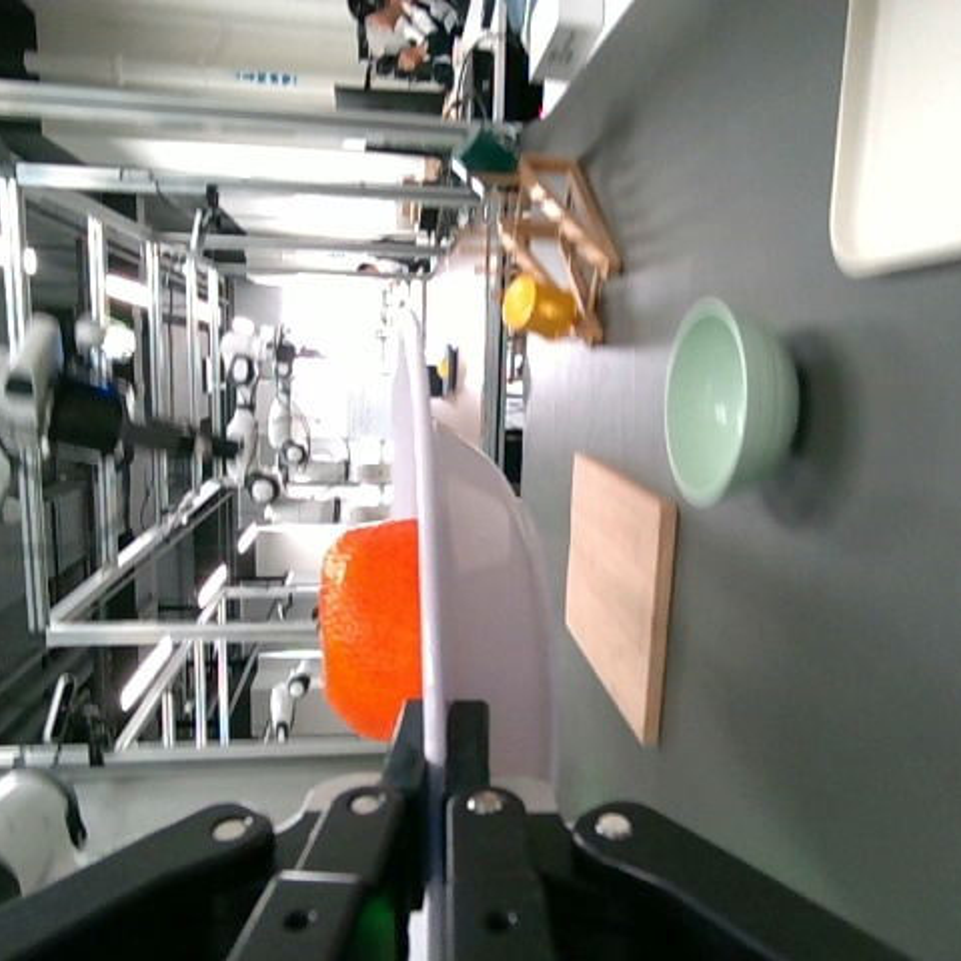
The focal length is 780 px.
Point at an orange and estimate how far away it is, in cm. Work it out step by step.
Pixel: (371, 625)
Edge pixels: (365, 524), (373, 736)
Size in the image = √((373 − 365)² + (736 − 524)²) = 212 px
True size ≈ 6.0 cm
Distance from the camera = focal length × true size ÷ size in the image = 780 × 6.0 ÷ 212 = 22.1 cm
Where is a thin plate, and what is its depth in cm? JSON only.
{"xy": [485, 541], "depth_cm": 18.5}
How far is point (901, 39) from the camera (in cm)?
40.0
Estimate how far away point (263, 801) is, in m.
1.401
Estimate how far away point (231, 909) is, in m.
0.107
